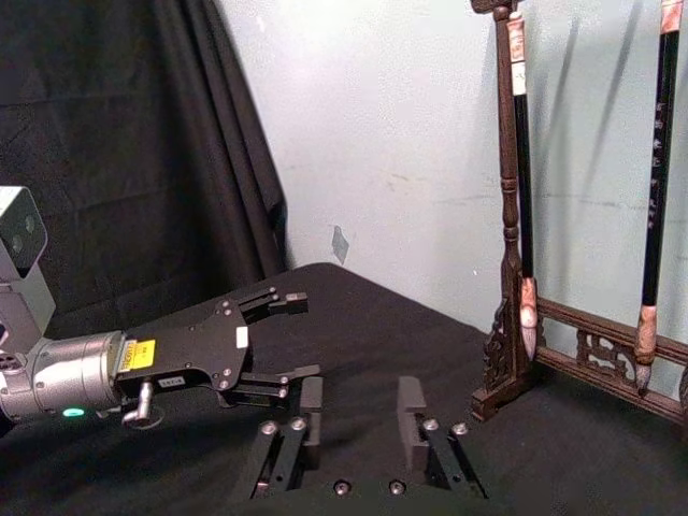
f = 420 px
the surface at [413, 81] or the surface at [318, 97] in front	the surface at [413, 81]
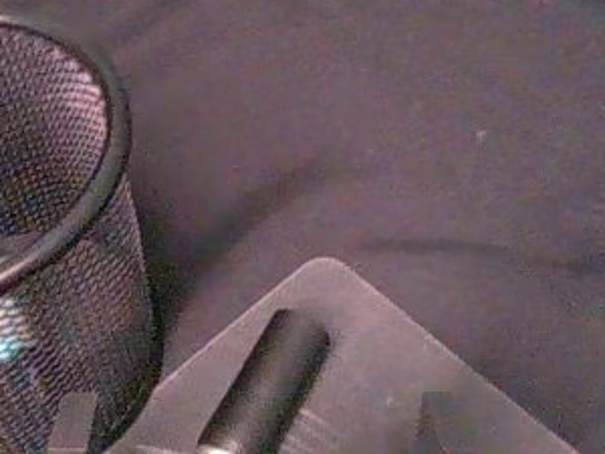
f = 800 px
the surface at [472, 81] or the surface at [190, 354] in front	the surface at [190, 354]
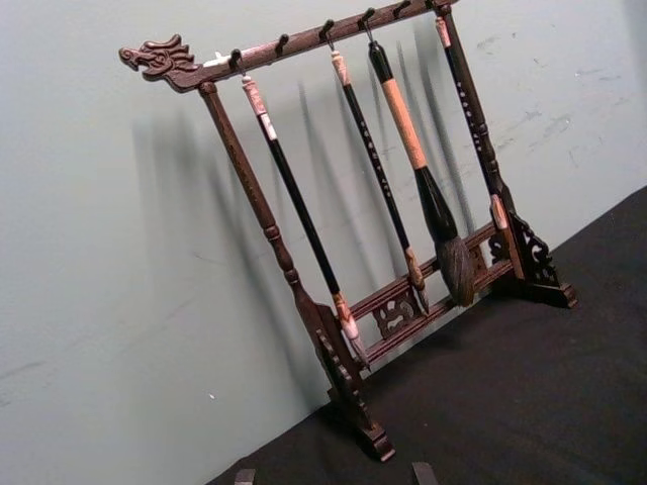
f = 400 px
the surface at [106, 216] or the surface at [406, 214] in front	the surface at [106, 216]
